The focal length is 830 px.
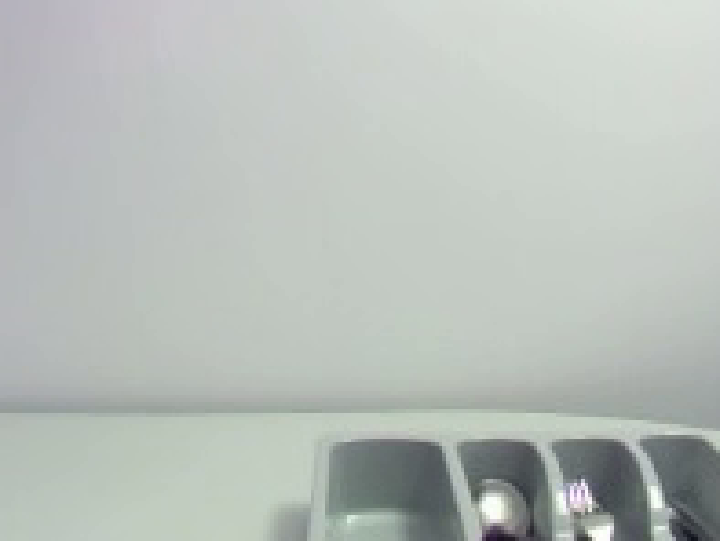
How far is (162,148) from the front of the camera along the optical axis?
2.514 ft

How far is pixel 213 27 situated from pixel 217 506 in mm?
440

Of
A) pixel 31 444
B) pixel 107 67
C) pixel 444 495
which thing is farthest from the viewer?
pixel 107 67

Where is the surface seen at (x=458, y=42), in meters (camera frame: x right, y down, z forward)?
(0.098, -0.219, 0.776)

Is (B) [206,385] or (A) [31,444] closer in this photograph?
(A) [31,444]

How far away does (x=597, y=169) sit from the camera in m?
0.805

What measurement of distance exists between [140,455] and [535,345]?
1.315 feet

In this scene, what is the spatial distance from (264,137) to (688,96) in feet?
1.426

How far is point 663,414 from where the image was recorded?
847 mm

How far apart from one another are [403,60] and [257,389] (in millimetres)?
349

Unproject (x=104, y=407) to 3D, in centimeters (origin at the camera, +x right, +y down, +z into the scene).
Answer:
(-25.5, 13.7, 79.6)

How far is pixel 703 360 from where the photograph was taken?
84.2 cm

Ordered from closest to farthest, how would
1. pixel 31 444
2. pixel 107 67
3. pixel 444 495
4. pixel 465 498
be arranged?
pixel 465 498
pixel 444 495
pixel 31 444
pixel 107 67

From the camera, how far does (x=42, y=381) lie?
2.579 feet

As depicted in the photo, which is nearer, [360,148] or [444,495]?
[444,495]

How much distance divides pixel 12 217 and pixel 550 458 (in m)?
0.549

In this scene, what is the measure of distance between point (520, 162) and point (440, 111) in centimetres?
9.3

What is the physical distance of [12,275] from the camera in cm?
76.9

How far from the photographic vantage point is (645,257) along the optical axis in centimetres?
82.1

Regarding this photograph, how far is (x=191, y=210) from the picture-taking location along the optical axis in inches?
30.57

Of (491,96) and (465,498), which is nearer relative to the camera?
(465,498)

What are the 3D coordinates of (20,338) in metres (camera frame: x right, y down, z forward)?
(-0.337, 0.065, 0.778)

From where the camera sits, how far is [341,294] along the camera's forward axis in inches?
31.50
